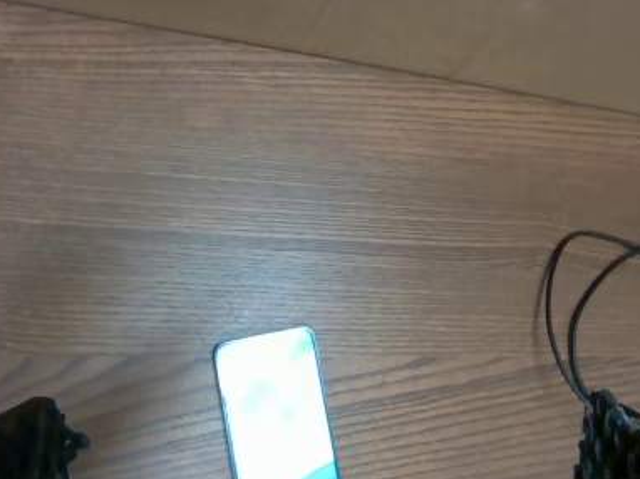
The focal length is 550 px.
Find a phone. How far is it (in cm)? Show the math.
Pixel: (285, 468)
Opposite edges: (230, 446), (329, 428)
Span in the image = sqrt((329 - 230)^2 + (446 - 428)^2) = 101 px
True span ≈ 7.3 cm
Distance from the camera = focal length * true span / span in the image = 550 * 7.3 / 101 = 39.8 cm
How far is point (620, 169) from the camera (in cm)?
56.6
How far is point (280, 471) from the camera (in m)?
0.389
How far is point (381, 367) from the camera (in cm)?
43.9
